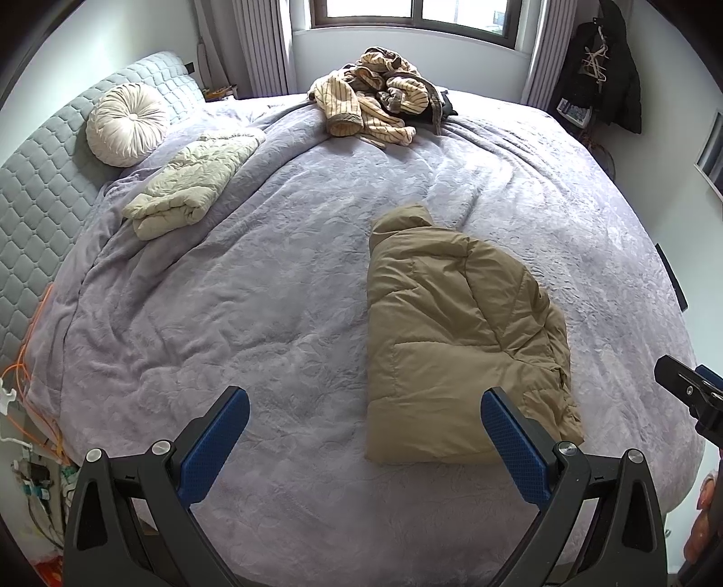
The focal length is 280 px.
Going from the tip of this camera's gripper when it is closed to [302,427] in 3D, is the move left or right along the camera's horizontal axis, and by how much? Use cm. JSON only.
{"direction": "left", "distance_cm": 8.6}

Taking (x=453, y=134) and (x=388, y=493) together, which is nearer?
(x=388, y=493)

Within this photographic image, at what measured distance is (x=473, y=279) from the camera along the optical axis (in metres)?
0.34

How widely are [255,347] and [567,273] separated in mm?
641

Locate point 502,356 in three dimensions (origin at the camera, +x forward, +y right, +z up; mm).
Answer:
(299, 162, -56)

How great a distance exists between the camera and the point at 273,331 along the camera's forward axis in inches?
17.49

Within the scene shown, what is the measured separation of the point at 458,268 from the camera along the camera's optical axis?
34.5cm

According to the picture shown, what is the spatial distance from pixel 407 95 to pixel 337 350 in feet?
2.73

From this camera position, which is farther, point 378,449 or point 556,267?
point 556,267

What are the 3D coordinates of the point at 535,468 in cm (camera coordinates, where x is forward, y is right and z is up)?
(6.5, 5.4, -5.0)

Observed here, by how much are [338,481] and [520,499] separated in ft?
0.80

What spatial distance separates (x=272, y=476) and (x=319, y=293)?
0.31 m

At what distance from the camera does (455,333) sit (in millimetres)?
319

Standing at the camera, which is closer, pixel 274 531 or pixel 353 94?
pixel 274 531

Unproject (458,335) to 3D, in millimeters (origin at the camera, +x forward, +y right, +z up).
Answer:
(318, 111, -32)

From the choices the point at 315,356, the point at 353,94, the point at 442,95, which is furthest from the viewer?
the point at 442,95

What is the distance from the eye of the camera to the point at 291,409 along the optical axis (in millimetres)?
375

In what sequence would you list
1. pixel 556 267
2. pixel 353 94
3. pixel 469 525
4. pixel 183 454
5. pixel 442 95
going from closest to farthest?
pixel 183 454
pixel 469 525
pixel 556 267
pixel 353 94
pixel 442 95

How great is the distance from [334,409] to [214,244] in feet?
1.42

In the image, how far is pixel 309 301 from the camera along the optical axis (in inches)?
18.65

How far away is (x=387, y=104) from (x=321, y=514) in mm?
1047

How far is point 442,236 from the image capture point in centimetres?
35.9

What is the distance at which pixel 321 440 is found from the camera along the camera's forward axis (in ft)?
1.15

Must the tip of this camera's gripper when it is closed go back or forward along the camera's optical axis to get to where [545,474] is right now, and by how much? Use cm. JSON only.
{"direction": "back", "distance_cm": 7.1}

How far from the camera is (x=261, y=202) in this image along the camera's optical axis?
0.61m

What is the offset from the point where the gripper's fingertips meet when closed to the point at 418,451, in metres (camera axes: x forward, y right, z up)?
(0.123, 0.055, -0.109)

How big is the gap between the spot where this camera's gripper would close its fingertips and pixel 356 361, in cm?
28.3
